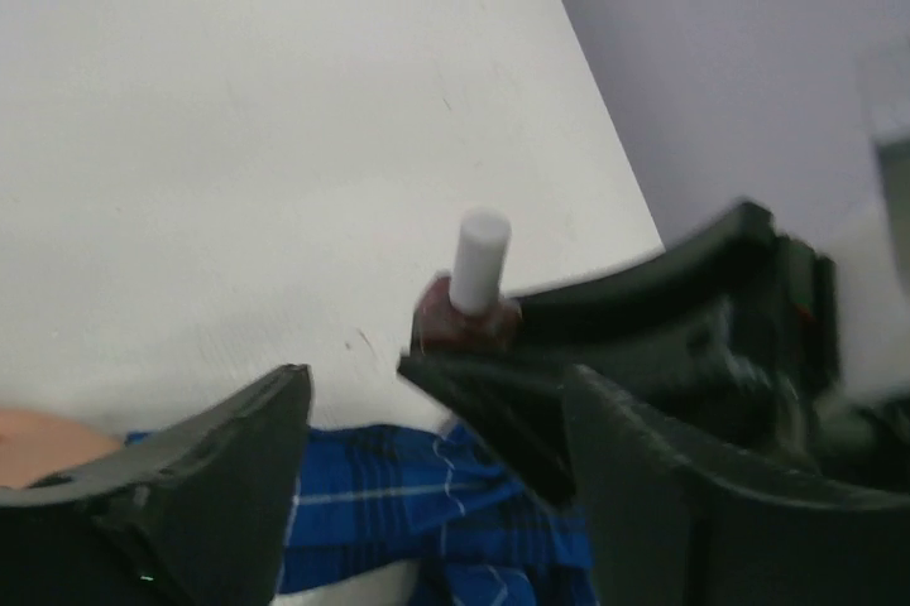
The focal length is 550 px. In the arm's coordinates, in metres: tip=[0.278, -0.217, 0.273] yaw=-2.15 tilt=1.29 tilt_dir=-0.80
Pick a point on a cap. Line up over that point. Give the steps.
Cap: pixel (482, 259)
Where the gripper would land: (191, 443)
Offset right in the image: about 0.011 m
Offset up in the image: about 0.035 m
Image right, in the arm's axes = (cos(yaw), sin(yaw)) = (cos(-2.15), sin(-2.15)) = (-0.547, -0.837)
Image up, in the arm's axes = (-sin(yaw), cos(yaw)) = (0.837, -0.547)
Move = offset right * image right + offset up * image up = 0.011 * (-0.547, -0.837) + 0.035 * (0.837, -0.547) = (0.023, -0.028) m
Target = tip + move = (0.278, -0.217) + (0.023, -0.028) = (0.301, -0.245) m
Distance to move = sqrt(0.023^2 + (-0.028)^2) = 0.036 m
Lined up to begin with (within 0.02 m)? 0.036 >= 0.02, so no
